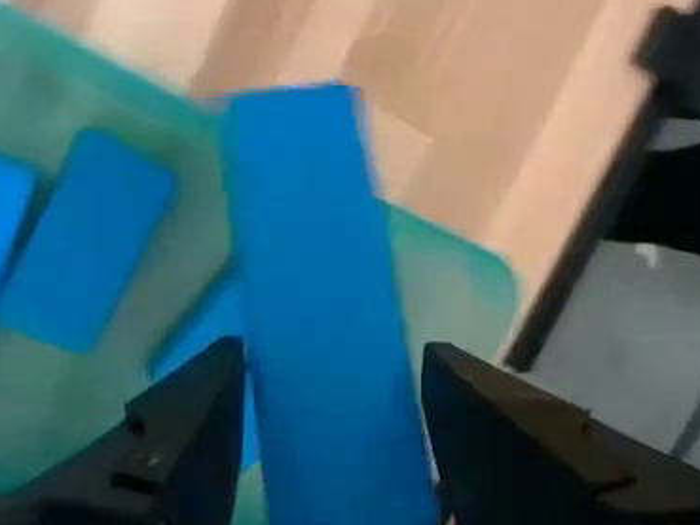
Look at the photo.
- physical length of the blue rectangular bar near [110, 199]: 6.3 cm
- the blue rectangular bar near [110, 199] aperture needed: 3.1 cm
